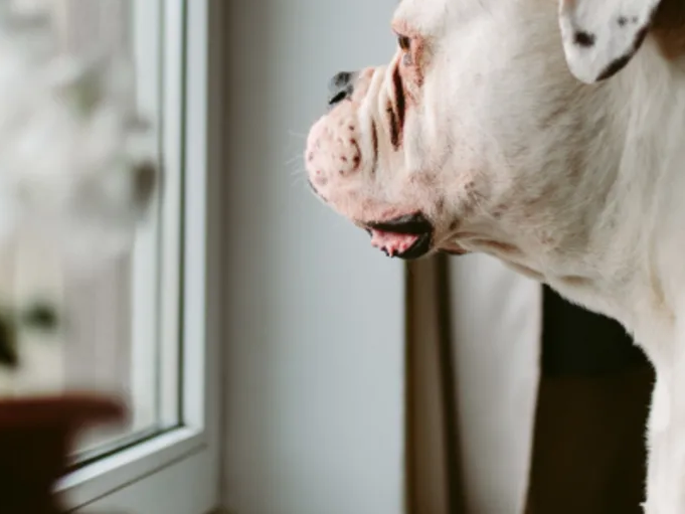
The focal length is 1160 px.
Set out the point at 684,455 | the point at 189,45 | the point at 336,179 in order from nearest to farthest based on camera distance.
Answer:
1. the point at 684,455
2. the point at 336,179
3. the point at 189,45

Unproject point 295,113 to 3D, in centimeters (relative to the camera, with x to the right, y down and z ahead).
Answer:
(-6, -17, 139)

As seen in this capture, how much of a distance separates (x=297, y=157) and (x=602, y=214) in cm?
55

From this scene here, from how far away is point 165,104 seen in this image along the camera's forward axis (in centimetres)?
131

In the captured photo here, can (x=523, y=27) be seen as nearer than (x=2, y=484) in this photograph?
No

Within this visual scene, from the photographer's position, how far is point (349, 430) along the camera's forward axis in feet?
4.55

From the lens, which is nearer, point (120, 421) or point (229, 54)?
point (120, 421)

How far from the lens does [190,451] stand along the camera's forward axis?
4.18 ft

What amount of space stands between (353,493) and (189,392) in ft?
0.76

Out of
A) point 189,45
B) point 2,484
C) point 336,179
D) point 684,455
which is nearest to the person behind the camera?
point 2,484

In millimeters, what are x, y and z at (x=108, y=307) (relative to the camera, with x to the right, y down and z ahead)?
(-232, 49, 1156)

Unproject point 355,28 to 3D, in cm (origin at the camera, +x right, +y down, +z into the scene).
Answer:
(2, -27, 136)

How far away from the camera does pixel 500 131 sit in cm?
84

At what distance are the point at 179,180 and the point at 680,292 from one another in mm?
686

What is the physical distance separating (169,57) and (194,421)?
0.42 meters

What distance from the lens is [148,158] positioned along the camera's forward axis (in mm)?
360

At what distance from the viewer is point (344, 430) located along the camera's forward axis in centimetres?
139

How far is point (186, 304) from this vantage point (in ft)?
4.43

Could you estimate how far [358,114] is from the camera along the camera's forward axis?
95 centimetres

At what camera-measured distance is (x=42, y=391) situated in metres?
0.35

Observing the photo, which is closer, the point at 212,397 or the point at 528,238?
the point at 528,238

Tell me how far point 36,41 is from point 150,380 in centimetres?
100

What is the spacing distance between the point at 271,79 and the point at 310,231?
19 cm
